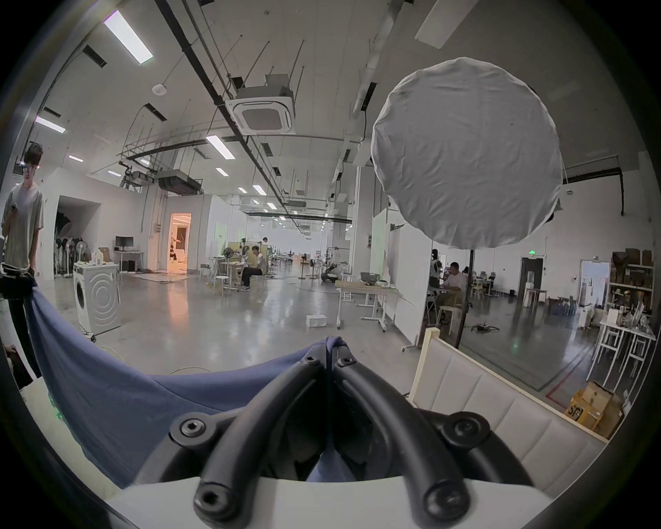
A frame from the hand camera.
**Question:** What's the z-distance of point column 427, row 334 from the camera?
**Answer:** 0.80 m.

**Question:** Work out how far point column 255, row 267 is from the camera's viewpoint.
**Answer:** 5.02 m.

**Question:** What's the range from the camera to point column 323, row 130?
**Answer:** 4.99 m.

**Question:** i need the depth for point column 326, row 241
**Answer:** 7.21 m.

**Question:** What's the as-the-crow-flies distance from point column 258, row 165 to point column 427, row 334?
**Answer:** 5.88 m.

